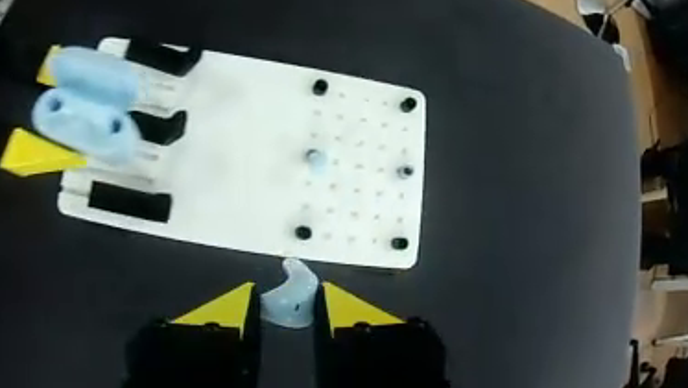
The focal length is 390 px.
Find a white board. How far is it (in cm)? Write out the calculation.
Location: (238, 178)
Edges: (234, 248), (265, 62)
Apparent span = sqrt((265 - 234)^2 + (248 - 62)^2) = 189 px
Physical span ≈ 15.5 cm
Distance = focal length * physical span / apparent span = 390 * 15.5 / 189 = 32.0 cm
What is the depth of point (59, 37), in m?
0.307
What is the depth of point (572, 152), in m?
0.374
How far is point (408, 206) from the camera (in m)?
0.319
